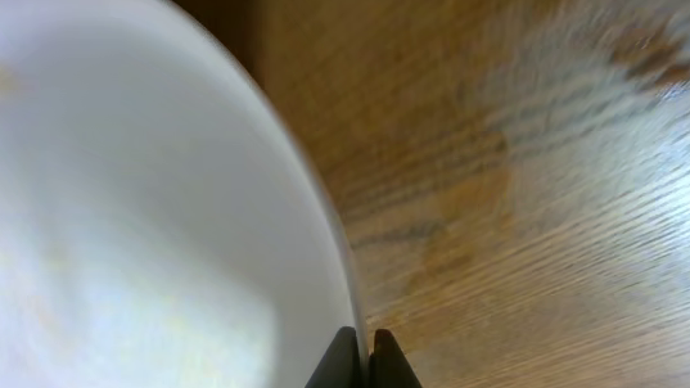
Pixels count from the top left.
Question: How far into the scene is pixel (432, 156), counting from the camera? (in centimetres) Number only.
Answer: 12.6

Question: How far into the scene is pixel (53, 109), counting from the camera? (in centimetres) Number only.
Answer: 11.3

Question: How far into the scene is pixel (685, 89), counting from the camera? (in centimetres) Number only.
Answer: 10.4

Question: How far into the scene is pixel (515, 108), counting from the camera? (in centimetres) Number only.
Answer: 11.5

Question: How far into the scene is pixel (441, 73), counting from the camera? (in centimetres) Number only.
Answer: 11.4

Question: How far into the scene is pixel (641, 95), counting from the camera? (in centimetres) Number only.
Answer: 10.7

